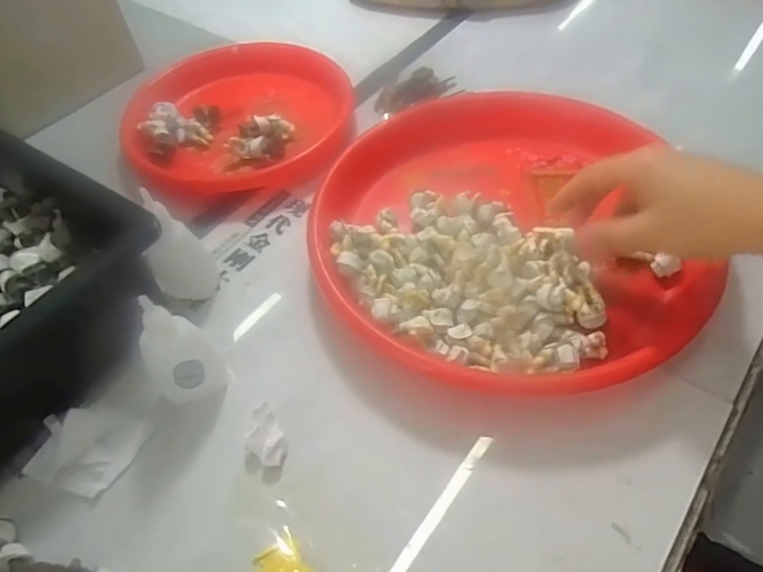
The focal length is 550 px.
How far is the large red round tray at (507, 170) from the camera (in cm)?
42.4
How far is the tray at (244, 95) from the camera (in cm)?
53.7
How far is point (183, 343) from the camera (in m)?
0.331
